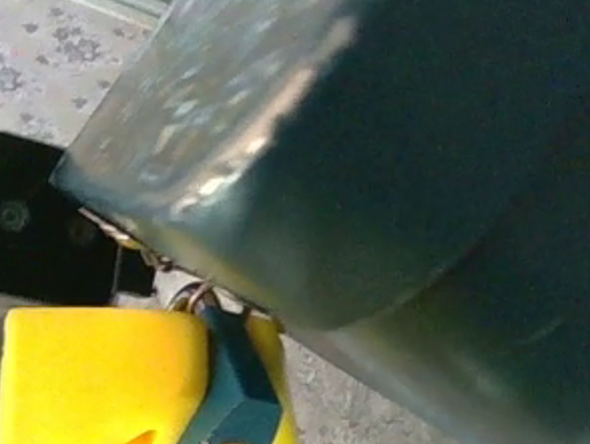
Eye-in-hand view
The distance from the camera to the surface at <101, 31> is 0.800 meters.
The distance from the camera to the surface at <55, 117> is 0.767 meters.
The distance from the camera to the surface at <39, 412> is 0.106 meters.
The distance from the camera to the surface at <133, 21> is 0.816 meters.
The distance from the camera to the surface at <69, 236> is 0.188 meters.
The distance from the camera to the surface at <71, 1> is 0.794 meters.
